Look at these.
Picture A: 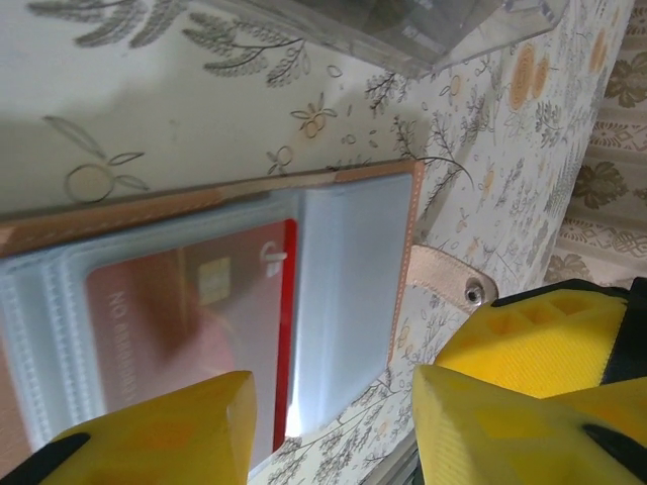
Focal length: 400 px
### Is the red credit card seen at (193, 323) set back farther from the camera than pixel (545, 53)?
No.

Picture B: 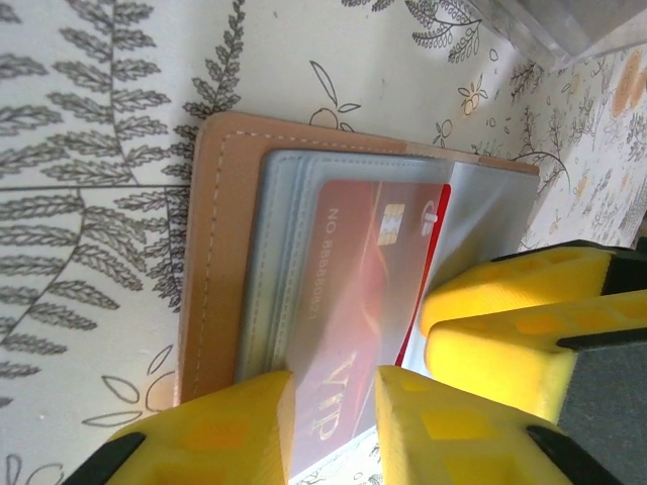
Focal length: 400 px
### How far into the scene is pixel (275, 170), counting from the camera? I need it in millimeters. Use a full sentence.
Pixel (275, 170) lies at roughly 75 mm from the camera.

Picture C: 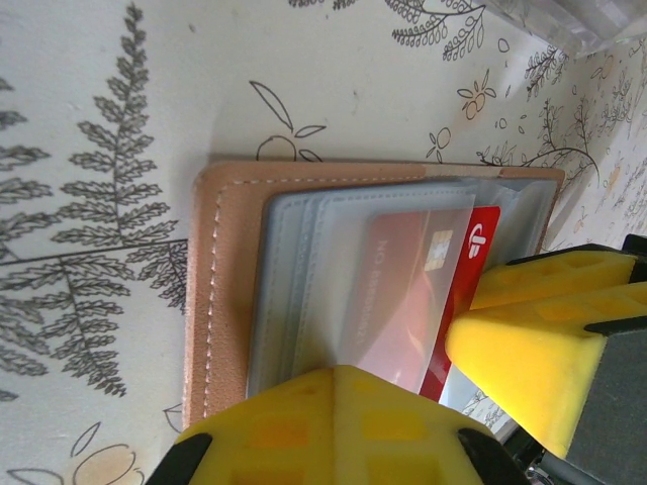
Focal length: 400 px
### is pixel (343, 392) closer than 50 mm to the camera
No.

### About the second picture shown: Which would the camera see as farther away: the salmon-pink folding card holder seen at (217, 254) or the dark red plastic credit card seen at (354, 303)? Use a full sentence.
Ranking the salmon-pink folding card holder seen at (217, 254) and the dark red plastic credit card seen at (354, 303) by depth, the farther comes out as the dark red plastic credit card.

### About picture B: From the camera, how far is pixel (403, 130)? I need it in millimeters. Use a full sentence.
The camera depth at pixel (403, 130) is 109 mm.

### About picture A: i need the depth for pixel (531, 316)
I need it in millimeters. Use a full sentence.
The camera depth at pixel (531, 316) is 130 mm.

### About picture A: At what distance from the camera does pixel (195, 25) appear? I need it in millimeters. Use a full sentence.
The range from the camera to pixel (195, 25) is 83 mm.

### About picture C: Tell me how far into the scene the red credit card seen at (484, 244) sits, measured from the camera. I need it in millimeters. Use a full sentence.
The red credit card seen at (484, 244) lies at roughly 123 mm from the camera.

